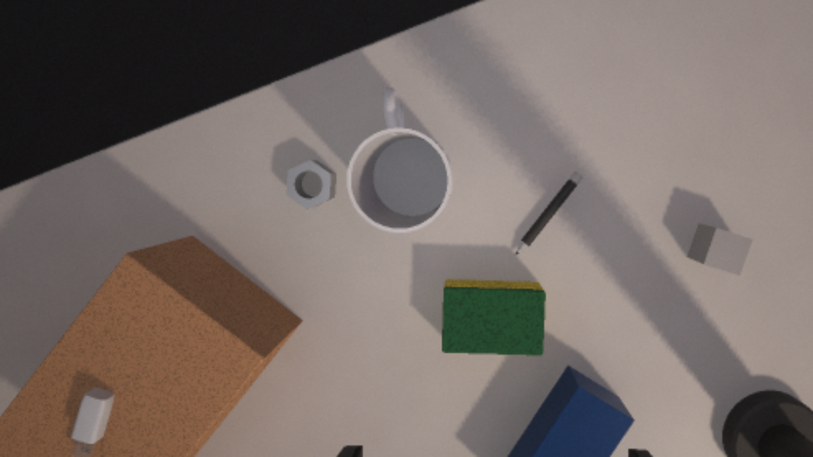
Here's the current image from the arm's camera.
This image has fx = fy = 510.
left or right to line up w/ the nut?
Left.
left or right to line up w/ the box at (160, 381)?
Left.
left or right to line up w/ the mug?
Left.
